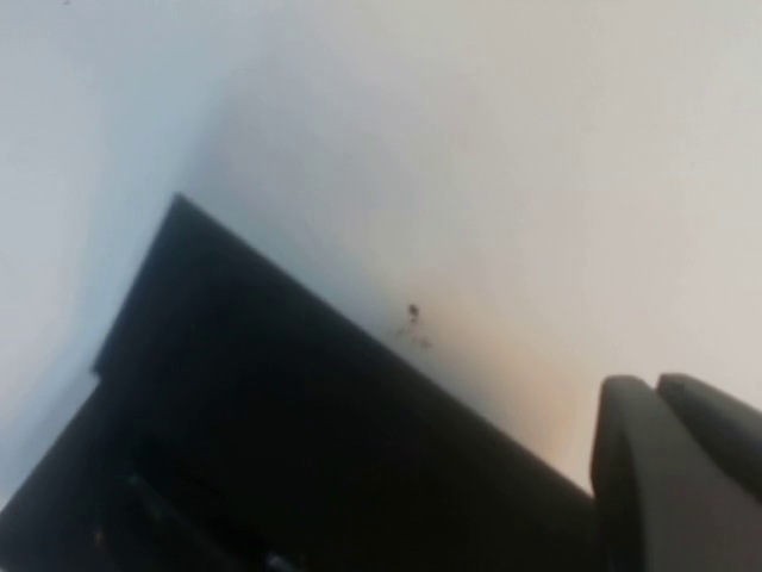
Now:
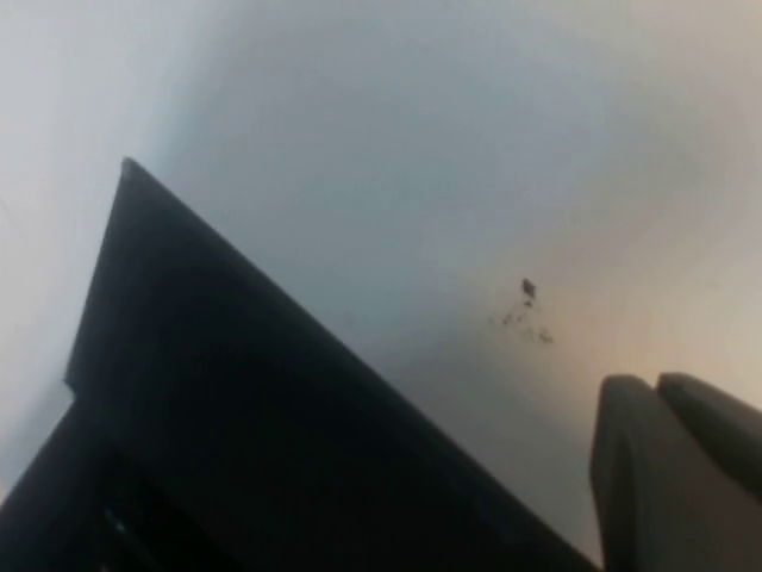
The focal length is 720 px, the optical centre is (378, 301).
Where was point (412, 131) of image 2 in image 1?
[341, 214]
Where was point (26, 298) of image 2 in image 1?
[23, 348]
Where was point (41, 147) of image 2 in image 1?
[45, 228]
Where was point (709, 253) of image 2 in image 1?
[539, 289]
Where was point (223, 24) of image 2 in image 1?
[201, 142]
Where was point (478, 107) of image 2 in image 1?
[386, 199]
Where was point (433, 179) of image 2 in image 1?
[357, 246]
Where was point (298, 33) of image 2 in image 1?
[258, 149]
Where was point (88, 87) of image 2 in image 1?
[90, 184]
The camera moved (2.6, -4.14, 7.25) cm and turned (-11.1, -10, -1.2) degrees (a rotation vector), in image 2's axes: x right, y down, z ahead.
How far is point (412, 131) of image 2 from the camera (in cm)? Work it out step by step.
Same point in image 1: (341, 214)
Lens distortion: small
Without the rotation = (341, 214) rotated by (11.1, 10, 1.2) degrees = (472, 66)
Parallax in y = 66 - 131 = -65 px
Pixels from centre = 66 - 301 = -235 px
Depth = (focal length · move down - pixels from centre · move ahead) / parallax = (720 · (-4.14) - (-235) · 7.25) / (-65) = (-2980.8 - (-1703.75)) / (-65) = -1277.05 / (-65) = 19.6 cm
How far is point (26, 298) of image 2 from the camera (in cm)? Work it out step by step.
Same point in image 1: (23, 348)
Lens distortion: small
Without the rotation = (23, 348) rotated by (11.1, 10, 1.2) degrees = (167, 203)
Parallax in x = 167 - 26 = 141 px
Pixels from centre = 167 - 378 = -211 px
Depth = (focal length · move right - pixels from centre · move ahead) / parallax = (720 · 2.6 - (-211) · 7.25) / 141 = (1872 - (-1529.75)) / 141 = 3401.75 / 141 = 24.1 cm
